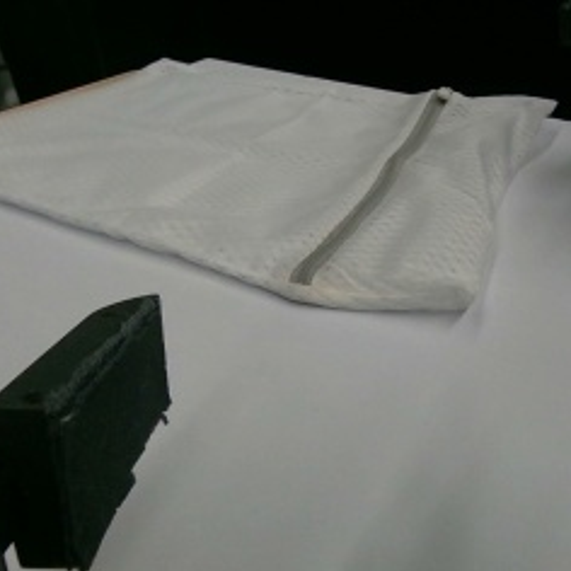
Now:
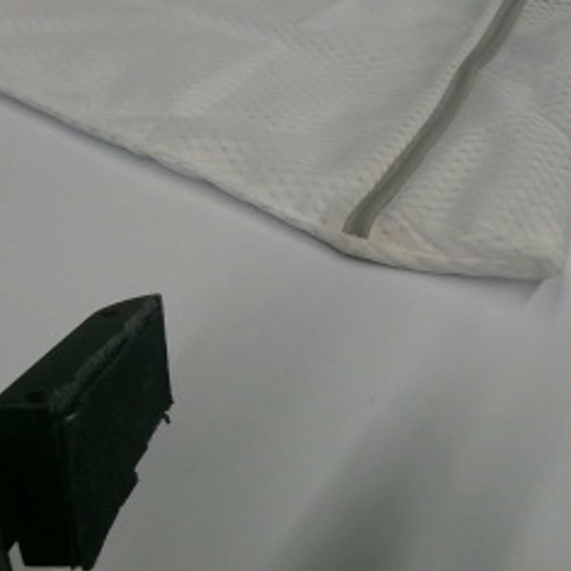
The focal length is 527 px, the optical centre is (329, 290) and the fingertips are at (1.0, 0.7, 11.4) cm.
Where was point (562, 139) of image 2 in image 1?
[472, 202]
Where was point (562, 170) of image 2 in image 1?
[473, 225]
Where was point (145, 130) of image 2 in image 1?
[121, 217]
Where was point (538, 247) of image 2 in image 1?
[456, 282]
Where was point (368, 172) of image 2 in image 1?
[312, 238]
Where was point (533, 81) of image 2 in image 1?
[447, 163]
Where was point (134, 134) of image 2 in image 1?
[112, 221]
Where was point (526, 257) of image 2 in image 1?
[444, 287]
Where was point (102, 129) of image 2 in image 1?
[85, 219]
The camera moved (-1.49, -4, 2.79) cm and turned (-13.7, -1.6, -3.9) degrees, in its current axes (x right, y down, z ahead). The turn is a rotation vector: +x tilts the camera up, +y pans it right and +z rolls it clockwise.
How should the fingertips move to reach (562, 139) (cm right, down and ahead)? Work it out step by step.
Match in image 1: (472, 202)
Lens distortion: small
With the camera's turn undone = (472, 202) rotated by (13.7, 1.6, 3.9) degrees = (509, 75)
Disparity in y = 75 - 139 = -64 px
Pixels from centre = 75 - 290 = -215 px
Depth = (focal length * move down - pixels from centre * move ahead) / disparity = (527 * (-4) - (-215) * 2.79) / (-64) = (-2108 - (-599.85)) / (-64) = -1508.15 / (-64) = 23.6 cm
Right of the camera = (x - centre x) * depth / focal length = (562 - 329) * 23.6 / 527 = 10.4 cm
Down from the camera = (y - centre y) * depth / focal length = (139 - 290) * 23.6 / 527 = -6.8 cm
Offset = (right, down, depth) - fingertips = (10.4, -6.8, 23.6) - (1.0, 0.7, 11.4) = (9.4, -7.5, 12.2) cm
Would closing now pinch that exact spot? no
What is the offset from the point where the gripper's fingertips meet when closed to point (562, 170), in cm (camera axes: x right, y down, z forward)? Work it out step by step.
Match in image 1: (473, 225)
Lens distortion: small
With the camera's turn undone = (473, 225) rotated by (13.7, 1.6, 3.9) degrees = (507, 101)
Disparity in y = 101 - 170 = -69 px
Pixels from centre = 101 - 290 = -189 px
Depth = (focal length * move down - pixels from centre * move ahead) / disparity = (527 * (-4) - (-189) * 2.79) / (-69) = (-2108 - (-527.31)) / (-69) = -1580.69 / (-69) = 22.9 cm
Right of the camera = (x - centre x) * depth / focal length = (562 - 329) * 22.9 / 527 = 10.1 cm
Down from the camera = (y - centre y) * depth / focal length = (170 - 290) * 22.9 / 527 = -5.2 cm
Offset = (right, down, depth) - fingertips = (10.1, -5.2, 22.9) - (1.0, 0.7, 11.4) = (9.1, -5.9, 11.5) cm
Would closing now pinch that exact spot? no
